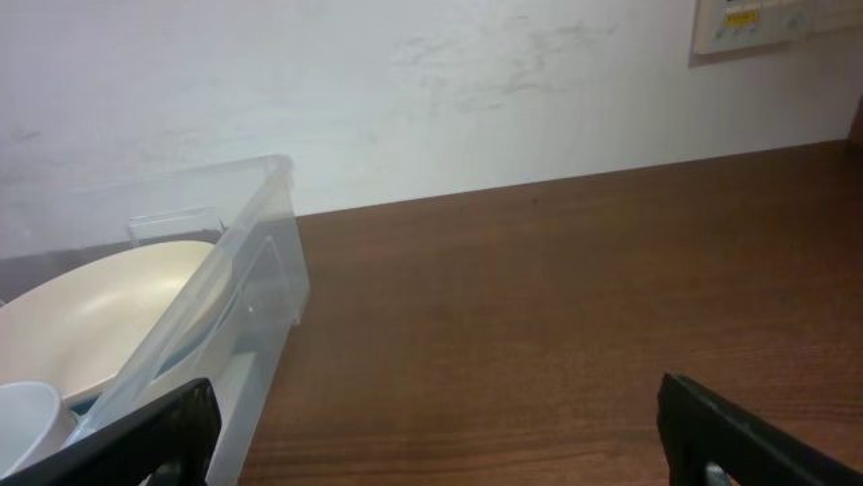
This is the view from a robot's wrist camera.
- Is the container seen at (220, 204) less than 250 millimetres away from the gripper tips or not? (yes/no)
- no
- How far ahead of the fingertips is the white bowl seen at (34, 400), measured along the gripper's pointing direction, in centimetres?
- 6.7 centimetres in the pointing direction.
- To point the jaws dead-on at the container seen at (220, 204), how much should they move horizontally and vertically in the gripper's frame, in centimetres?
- The sideways and vertical offset from the gripper's axis to the container seen at (220, 204) is 20.7 centimetres to the left and 7.4 centimetres down.
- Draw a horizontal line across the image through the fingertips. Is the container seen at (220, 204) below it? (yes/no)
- No.
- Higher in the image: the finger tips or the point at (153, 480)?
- The finger tips are higher in the image.
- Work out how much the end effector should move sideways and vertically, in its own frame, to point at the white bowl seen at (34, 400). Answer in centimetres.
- Go 16.8 centimetres to the left and 6.7 centimetres down.
